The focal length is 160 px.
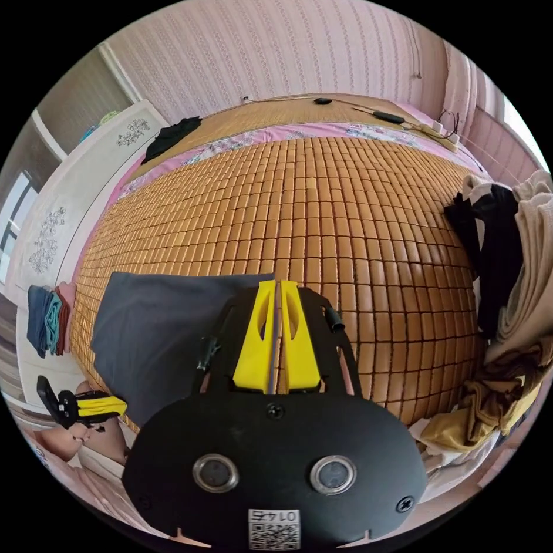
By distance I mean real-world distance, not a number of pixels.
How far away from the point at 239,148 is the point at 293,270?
0.53m

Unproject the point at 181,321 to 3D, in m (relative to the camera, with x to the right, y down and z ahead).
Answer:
(-0.165, 0.078, 0.252)

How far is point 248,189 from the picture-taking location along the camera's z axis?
34.9 centimetres

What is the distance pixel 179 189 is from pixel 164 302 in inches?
15.28

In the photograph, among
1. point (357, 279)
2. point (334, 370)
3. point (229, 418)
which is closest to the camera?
point (229, 418)

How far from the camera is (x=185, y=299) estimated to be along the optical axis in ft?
0.88

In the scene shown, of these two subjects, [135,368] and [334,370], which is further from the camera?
[135,368]

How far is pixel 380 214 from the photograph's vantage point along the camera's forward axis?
0.26m

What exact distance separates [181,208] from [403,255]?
1.718 ft

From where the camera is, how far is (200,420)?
0.04 meters

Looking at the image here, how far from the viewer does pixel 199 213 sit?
36.0 centimetres

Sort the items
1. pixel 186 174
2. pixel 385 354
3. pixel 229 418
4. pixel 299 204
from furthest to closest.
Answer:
1. pixel 186 174
2. pixel 299 204
3. pixel 385 354
4. pixel 229 418

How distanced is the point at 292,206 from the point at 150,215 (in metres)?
0.46

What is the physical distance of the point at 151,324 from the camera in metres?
0.26

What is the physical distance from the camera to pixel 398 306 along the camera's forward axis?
0.20 meters

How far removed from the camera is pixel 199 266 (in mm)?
300

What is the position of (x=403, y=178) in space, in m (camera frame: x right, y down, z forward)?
(0.305, -0.239, 0.288)

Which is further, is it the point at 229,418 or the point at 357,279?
the point at 357,279

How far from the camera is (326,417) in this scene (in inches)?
1.57

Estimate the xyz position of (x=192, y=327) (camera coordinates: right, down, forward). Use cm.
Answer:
(-13.9, 8.4, 24.4)

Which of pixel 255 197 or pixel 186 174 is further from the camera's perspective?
pixel 186 174

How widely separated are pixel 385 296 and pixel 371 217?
148 millimetres
